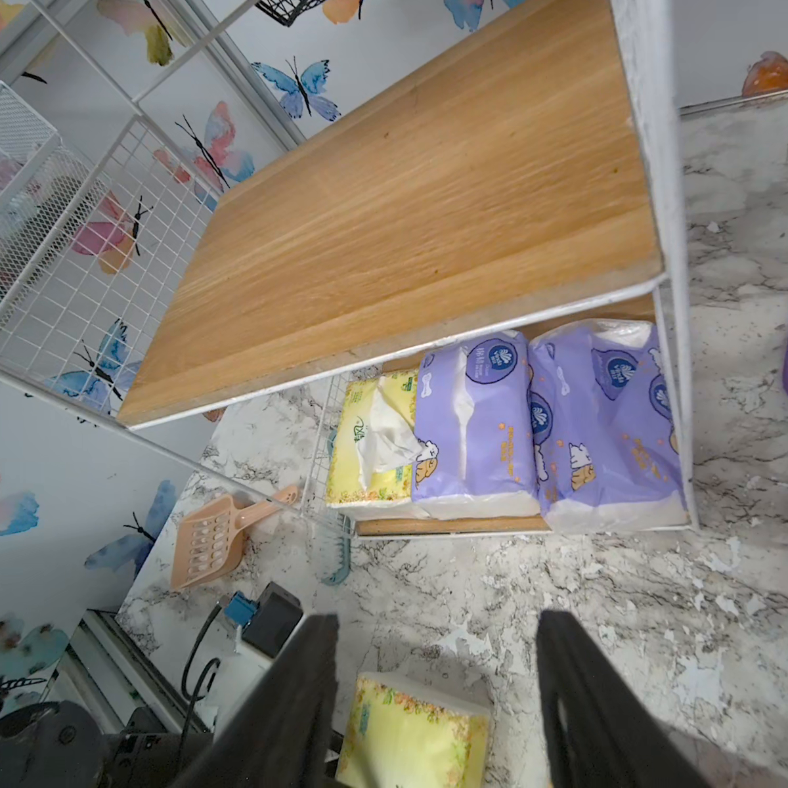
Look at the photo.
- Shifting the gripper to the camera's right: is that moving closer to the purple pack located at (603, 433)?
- Yes.
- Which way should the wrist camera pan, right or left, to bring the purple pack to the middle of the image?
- Right.
